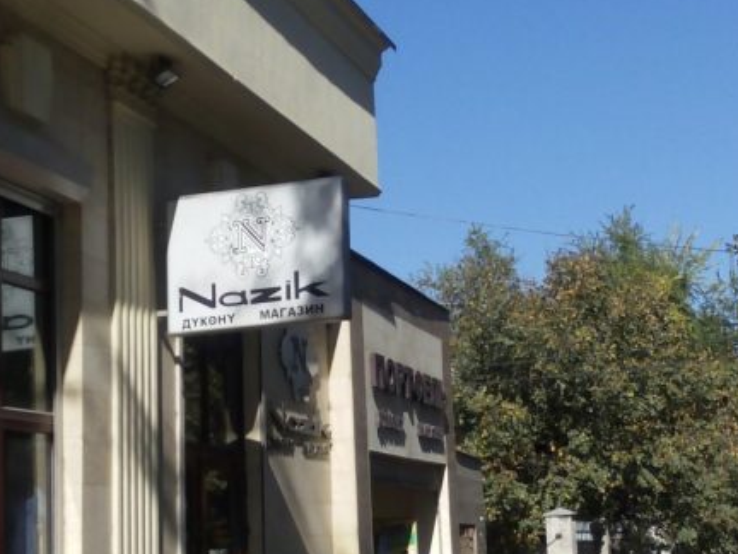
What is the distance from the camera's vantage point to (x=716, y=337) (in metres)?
42.5

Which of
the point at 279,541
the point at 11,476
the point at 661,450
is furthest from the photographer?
the point at 661,450

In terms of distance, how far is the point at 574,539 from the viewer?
23.5 metres

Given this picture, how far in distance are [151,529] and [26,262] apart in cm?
213

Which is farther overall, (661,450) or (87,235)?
(661,450)

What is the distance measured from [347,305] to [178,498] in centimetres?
212

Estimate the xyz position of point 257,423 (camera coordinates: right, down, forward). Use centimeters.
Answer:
(-99, 130, 1271)

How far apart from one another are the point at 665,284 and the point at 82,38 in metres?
25.5

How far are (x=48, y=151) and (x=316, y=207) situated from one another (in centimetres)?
192

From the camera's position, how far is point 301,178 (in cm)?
1448

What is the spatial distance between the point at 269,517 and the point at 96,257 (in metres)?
3.55

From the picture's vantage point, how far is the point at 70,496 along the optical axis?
9.58 meters

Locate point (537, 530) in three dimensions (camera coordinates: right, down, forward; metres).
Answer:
(3.04, 4.59, 25.59)

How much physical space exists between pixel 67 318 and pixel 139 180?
4.66 feet

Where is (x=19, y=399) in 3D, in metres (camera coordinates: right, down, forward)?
(-2.30, 0.81, 9.51)

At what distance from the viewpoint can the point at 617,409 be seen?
25.3 metres

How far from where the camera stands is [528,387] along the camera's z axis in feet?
84.3

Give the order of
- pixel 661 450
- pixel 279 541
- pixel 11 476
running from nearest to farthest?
1. pixel 11 476
2. pixel 279 541
3. pixel 661 450

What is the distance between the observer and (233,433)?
1258 cm

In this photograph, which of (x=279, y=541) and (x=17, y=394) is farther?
(x=279, y=541)

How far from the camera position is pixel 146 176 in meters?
11.0

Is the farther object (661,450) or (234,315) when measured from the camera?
(661,450)

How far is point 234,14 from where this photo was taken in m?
11.7
